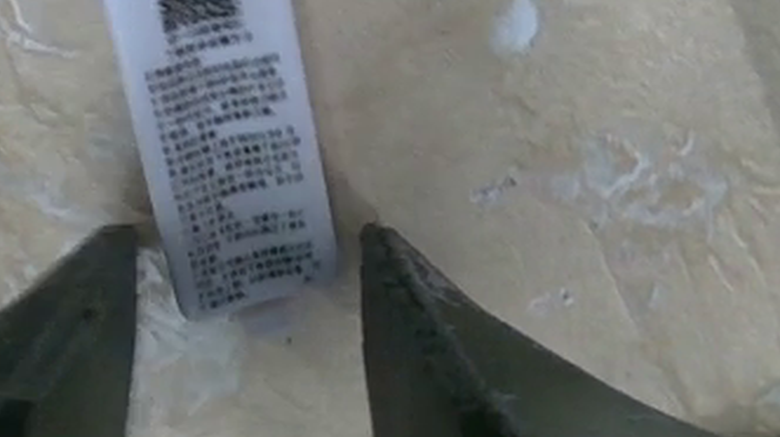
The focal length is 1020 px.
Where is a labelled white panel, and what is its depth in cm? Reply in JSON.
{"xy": [222, 111], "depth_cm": 14.5}
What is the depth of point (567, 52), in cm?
13.7
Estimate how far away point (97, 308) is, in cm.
10.6
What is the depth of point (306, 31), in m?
0.140
